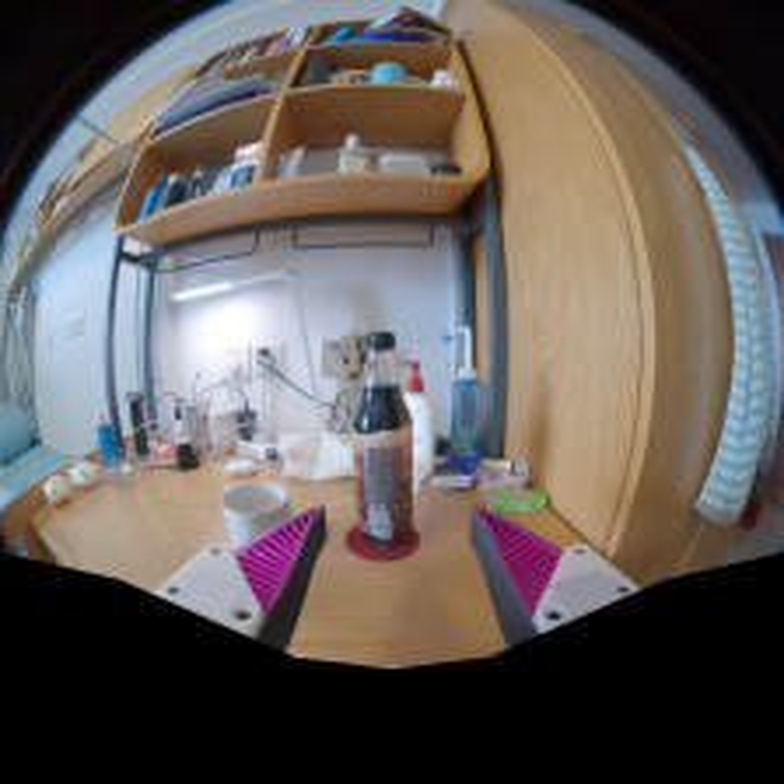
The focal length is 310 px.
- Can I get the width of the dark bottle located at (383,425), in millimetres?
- 57 mm
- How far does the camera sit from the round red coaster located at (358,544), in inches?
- 13 in
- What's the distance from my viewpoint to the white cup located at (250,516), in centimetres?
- 26 cm
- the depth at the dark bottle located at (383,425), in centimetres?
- 30 cm
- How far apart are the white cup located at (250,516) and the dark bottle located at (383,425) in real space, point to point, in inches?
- 7 in
